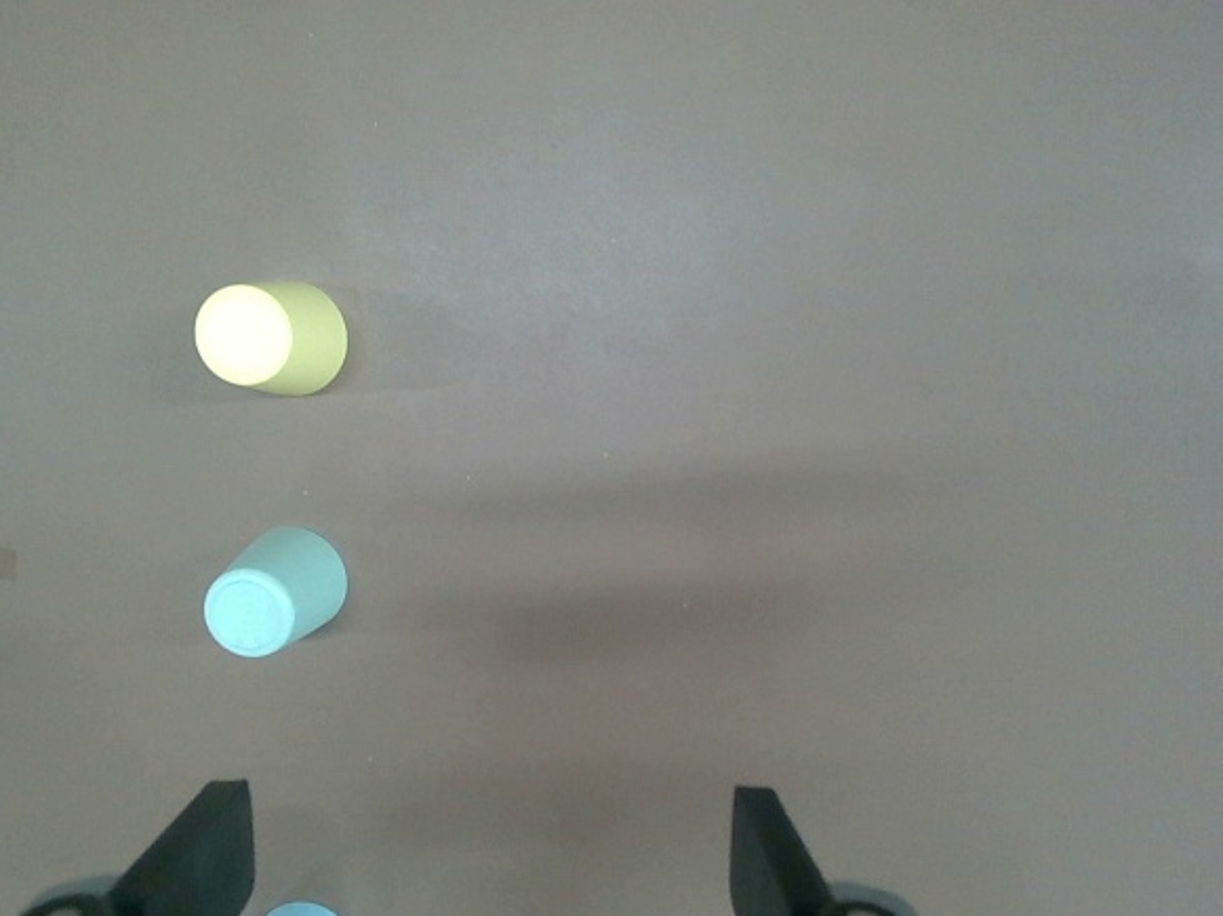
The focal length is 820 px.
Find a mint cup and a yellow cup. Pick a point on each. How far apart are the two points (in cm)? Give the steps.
Mint cup: at (285, 584), depth: about 49.3 cm
Yellow cup: at (276, 337), depth: about 46.4 cm
Offset across the image: about 14.3 cm
Depth offset = 49.3 - 46.4 = 2.9 cm
Distance = sqrt(offset across the image^2 + depth offset^2) = sqrt(14.3^2 + 2.9^2) = 14.6 cm
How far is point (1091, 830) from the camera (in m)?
0.581
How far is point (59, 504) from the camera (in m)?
0.571
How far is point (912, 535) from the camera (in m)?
0.551
